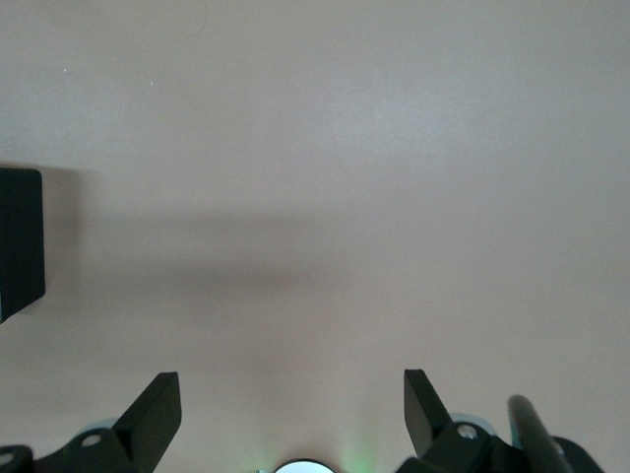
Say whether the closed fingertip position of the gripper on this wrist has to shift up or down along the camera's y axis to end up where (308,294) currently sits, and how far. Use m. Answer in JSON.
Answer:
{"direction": "down", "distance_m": 0.035}

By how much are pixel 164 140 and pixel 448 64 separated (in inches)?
17.87

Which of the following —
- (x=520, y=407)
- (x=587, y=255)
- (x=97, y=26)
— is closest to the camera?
(x=520, y=407)

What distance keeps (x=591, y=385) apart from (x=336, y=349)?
1.477 feet

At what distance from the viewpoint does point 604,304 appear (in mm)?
629

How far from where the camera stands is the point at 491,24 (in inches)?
21.72

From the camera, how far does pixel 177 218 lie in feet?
2.075

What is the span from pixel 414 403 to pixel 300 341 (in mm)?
551

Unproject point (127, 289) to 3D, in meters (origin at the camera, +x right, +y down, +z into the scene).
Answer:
(-0.332, 0.089, 0.663)

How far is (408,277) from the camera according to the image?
0.635 m

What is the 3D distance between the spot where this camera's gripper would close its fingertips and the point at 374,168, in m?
0.480

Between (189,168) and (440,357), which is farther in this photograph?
(440,357)

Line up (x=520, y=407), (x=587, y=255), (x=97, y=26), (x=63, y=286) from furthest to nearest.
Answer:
1. (x=63, y=286)
2. (x=587, y=255)
3. (x=97, y=26)
4. (x=520, y=407)

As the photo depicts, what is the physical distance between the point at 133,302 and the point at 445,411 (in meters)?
0.663

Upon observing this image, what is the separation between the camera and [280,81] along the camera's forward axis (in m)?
0.581

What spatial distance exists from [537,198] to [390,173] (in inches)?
9.35

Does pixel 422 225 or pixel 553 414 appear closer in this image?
pixel 422 225

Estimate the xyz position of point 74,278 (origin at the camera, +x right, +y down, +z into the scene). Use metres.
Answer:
(-0.427, 0.071, 0.663)

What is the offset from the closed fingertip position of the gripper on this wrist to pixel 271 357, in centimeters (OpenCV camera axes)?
(-7.2, 15.2, 51.3)

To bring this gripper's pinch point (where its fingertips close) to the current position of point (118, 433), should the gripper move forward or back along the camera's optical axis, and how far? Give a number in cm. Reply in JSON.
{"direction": "back", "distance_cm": 5.0}

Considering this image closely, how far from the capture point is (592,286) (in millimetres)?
624

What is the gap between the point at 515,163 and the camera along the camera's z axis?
0.590m

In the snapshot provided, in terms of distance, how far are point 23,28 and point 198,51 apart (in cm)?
27.3

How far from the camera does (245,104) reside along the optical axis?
0.591 m

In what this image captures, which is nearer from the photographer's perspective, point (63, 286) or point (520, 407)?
point (520, 407)

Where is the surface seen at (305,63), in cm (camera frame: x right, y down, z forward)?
(-1.8, -26.4, 57.4)

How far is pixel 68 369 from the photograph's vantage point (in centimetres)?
70.1
